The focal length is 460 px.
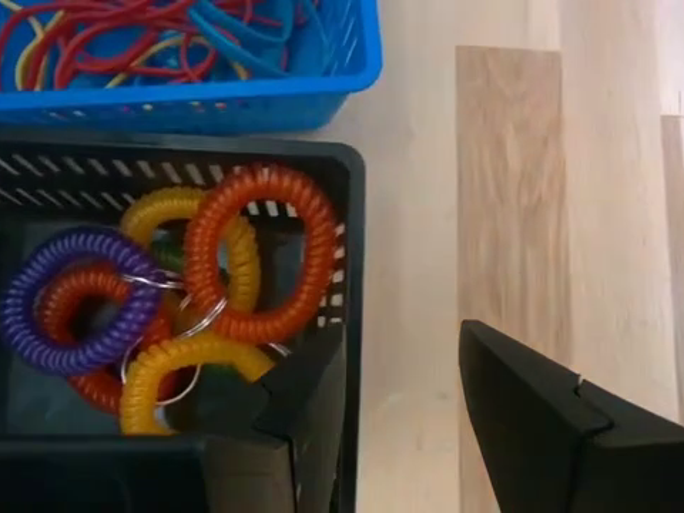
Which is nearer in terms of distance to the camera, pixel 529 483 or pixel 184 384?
pixel 529 483

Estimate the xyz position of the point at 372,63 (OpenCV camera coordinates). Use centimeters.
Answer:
(0.9, -5.4, 12.9)

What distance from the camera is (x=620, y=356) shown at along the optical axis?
179 mm

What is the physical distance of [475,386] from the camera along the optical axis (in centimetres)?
9.3

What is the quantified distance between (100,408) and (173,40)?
0.439 feet

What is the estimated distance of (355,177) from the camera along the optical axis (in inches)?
5.07

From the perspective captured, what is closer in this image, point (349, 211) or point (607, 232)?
point (349, 211)

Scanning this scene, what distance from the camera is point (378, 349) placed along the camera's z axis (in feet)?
0.579

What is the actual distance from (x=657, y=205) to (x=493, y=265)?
77 millimetres

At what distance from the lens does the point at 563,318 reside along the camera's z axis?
18.0cm

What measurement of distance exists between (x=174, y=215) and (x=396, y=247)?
3.23 inches

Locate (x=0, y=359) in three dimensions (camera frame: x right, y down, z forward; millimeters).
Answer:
(-122, 37, 169)

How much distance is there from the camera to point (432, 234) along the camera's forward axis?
0.183 meters

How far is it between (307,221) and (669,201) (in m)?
0.158

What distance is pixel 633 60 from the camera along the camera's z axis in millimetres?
195

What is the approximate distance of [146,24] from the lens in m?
0.177

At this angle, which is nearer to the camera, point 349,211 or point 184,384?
point 349,211
